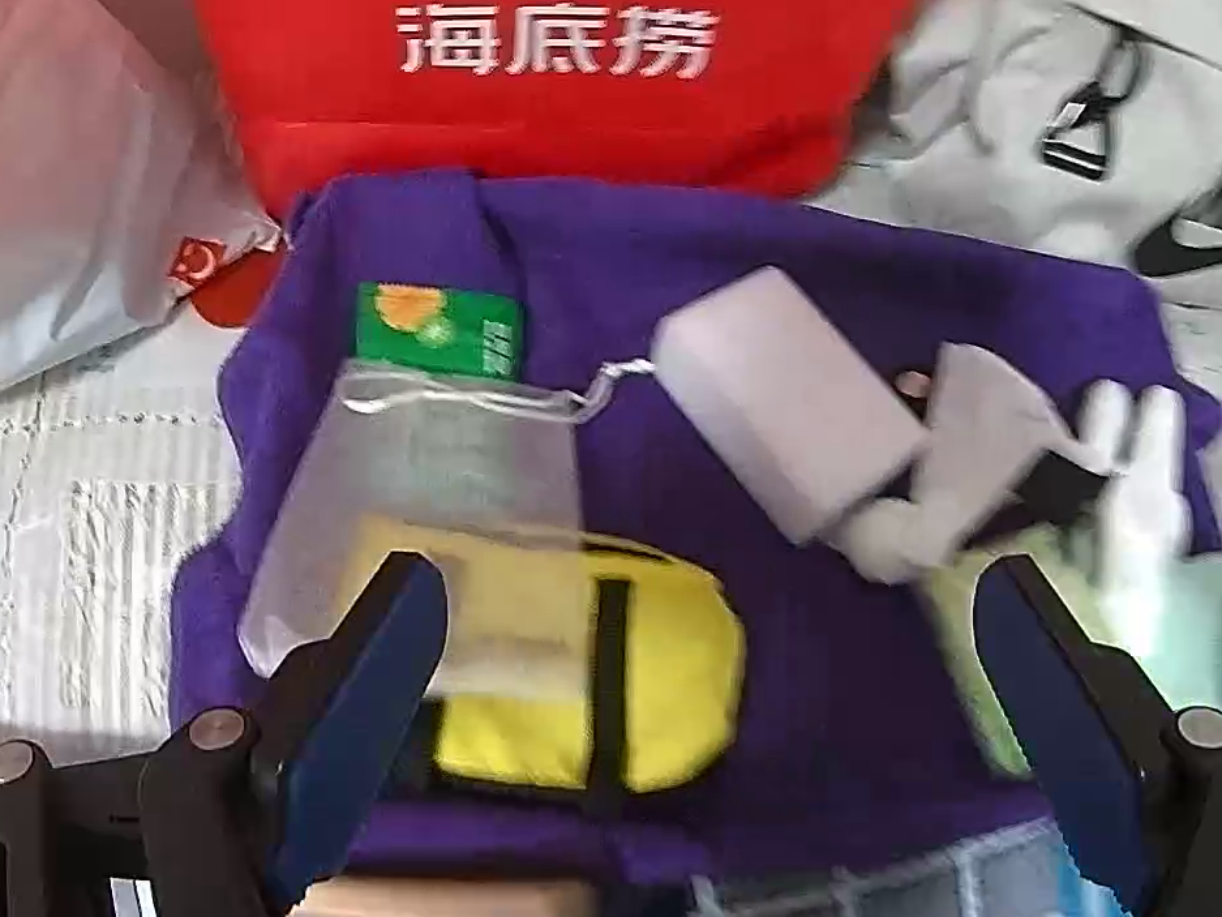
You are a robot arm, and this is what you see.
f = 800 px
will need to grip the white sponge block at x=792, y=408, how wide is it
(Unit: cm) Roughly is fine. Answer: I'd estimate 6 cm.
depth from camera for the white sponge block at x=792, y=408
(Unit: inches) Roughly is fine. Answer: 10 in from the camera.
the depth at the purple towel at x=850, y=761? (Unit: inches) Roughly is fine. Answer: Roughly 9 in from the viewpoint.
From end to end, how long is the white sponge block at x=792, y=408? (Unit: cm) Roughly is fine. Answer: I'd guess 8 cm.
